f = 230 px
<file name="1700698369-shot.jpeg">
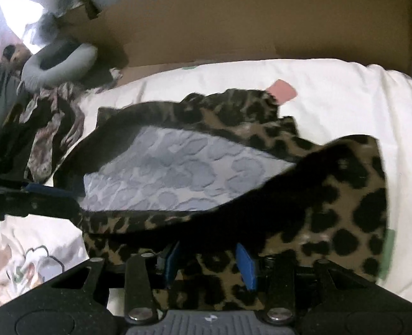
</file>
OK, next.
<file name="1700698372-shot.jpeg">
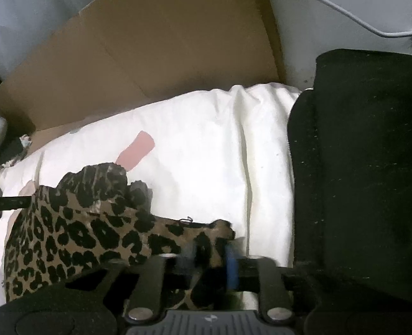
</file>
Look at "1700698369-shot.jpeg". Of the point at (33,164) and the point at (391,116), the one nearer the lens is the point at (391,116).
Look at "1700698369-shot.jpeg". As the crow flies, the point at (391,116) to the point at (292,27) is 208 millimeters.
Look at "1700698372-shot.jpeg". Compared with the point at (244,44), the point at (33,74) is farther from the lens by 162 millimeters.
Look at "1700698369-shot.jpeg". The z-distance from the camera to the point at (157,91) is 434 millimeters.
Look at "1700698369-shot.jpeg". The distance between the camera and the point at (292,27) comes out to 308 millimeters.
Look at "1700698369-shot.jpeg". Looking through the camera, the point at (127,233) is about 182 millimeters away.
